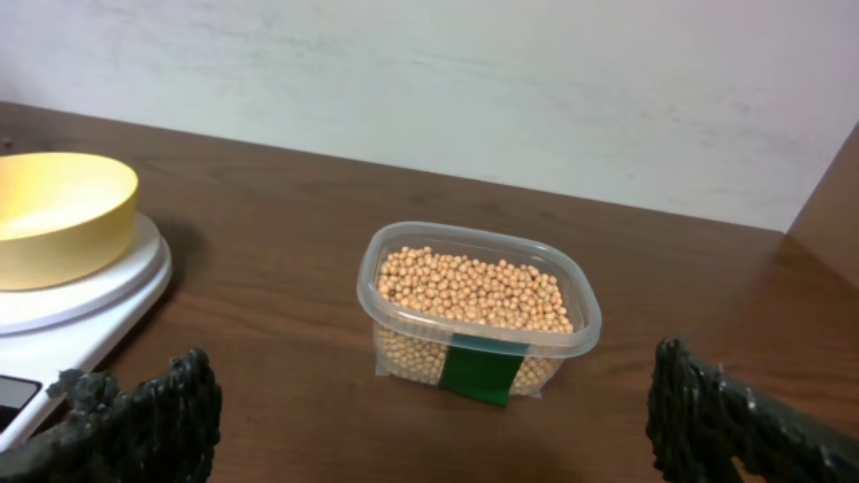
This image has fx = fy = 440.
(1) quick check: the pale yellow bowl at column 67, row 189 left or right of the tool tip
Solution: left
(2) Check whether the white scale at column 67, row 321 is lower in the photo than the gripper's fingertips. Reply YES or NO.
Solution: NO.
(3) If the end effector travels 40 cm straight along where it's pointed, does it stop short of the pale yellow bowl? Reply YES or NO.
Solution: NO.
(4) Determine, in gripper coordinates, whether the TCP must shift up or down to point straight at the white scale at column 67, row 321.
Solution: Down.
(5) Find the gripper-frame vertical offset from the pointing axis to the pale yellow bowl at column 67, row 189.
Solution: 2.7 cm down.
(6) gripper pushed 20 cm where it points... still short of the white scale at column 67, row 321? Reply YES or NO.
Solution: NO.
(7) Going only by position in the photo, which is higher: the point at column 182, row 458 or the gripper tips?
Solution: The gripper tips.
